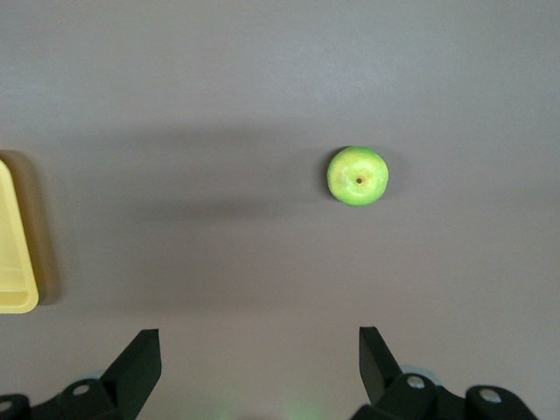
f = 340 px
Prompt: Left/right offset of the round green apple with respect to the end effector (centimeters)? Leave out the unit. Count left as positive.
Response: -11.2

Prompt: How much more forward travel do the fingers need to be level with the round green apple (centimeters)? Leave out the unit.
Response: 29.3

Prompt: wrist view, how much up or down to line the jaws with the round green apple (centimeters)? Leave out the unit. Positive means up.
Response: 7.7

